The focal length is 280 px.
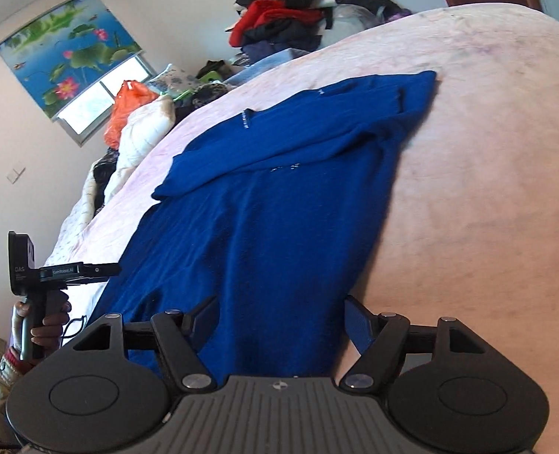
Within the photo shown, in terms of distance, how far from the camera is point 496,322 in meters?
0.122

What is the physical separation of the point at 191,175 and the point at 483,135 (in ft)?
1.312

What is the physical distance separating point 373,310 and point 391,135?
191 mm

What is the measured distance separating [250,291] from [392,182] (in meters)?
0.163

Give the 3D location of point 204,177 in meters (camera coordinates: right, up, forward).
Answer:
(-0.109, 0.073, 0.390)

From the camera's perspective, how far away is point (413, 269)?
7.20 inches

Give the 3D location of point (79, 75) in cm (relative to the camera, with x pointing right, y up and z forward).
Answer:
(-177.9, 138.4, 169.8)

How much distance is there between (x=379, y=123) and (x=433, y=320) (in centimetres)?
21.2

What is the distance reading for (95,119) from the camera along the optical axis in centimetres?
190.6

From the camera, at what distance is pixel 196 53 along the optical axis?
8.273 feet

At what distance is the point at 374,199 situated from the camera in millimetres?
233

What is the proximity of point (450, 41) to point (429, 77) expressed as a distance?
0.214 metres

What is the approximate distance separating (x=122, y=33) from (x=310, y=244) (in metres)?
3.082

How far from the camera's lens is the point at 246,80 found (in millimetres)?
1048

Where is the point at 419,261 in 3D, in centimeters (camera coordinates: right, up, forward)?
(10.3, -2.4, 18.4)

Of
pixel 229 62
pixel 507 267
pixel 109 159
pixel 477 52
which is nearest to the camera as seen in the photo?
pixel 507 267

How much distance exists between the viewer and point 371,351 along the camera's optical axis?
0.069 m

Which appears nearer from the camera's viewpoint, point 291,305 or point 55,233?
point 291,305

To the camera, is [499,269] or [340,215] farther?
[340,215]

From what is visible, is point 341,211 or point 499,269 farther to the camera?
point 341,211

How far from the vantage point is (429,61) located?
36.6cm

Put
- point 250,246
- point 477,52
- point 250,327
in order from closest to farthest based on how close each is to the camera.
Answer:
1. point 250,327
2. point 250,246
3. point 477,52

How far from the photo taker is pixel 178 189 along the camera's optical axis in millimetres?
414
